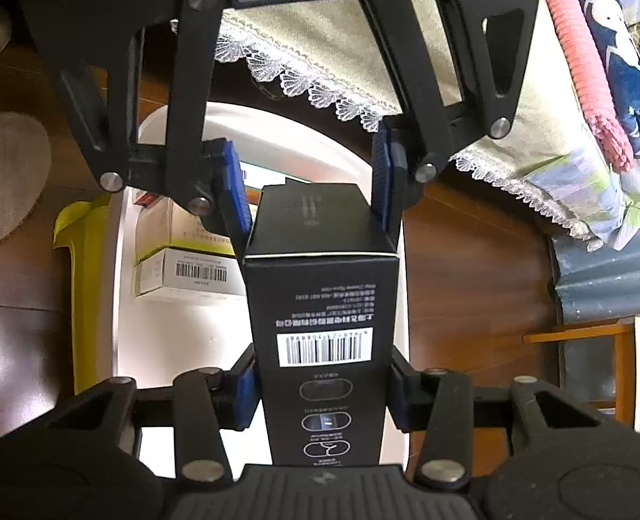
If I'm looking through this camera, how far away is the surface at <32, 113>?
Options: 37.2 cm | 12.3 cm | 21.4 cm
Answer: 37.2 cm
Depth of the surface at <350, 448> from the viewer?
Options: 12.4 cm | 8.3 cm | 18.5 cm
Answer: 12.4 cm
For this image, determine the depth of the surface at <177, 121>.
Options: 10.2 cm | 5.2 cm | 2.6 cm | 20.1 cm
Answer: 10.2 cm
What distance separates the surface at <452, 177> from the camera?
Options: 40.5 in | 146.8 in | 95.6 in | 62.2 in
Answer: 40.5 in
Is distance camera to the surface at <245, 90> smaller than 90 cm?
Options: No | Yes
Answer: Yes
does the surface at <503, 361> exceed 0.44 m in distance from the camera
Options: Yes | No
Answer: Yes
